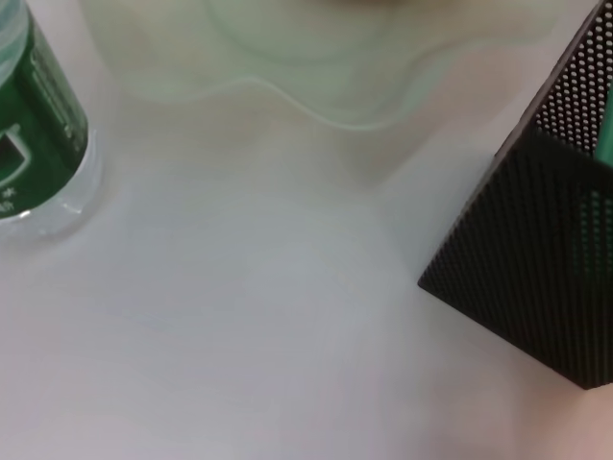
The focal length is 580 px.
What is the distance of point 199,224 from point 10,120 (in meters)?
0.080

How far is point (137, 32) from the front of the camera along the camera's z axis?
0.256 meters

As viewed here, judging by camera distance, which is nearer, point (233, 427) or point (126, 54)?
point (233, 427)

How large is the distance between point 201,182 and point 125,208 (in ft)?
0.100

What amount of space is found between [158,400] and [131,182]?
0.084 meters

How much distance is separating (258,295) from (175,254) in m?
0.035

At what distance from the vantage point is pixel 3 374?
0.657 ft

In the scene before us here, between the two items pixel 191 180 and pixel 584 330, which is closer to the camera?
pixel 584 330

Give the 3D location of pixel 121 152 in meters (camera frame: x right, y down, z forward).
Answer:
(-0.074, -0.031, 0.234)

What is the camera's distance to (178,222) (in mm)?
224

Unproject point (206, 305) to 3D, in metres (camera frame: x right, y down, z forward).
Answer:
(-0.037, 0.028, 0.213)

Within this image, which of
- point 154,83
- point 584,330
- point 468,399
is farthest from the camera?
point 154,83

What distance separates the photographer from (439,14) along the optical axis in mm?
268

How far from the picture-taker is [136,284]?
0.703ft

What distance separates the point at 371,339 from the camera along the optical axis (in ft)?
0.691

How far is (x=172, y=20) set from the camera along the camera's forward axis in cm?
26.0

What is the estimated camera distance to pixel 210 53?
0.834ft

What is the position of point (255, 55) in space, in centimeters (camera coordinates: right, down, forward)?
(-2.2, -7.6, 25.5)

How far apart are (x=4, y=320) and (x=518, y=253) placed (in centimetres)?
17.3

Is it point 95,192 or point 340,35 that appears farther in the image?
point 340,35

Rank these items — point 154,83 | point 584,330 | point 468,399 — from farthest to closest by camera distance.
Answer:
point 154,83 > point 468,399 > point 584,330

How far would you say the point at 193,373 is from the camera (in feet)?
0.667

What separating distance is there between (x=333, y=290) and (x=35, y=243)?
112 mm
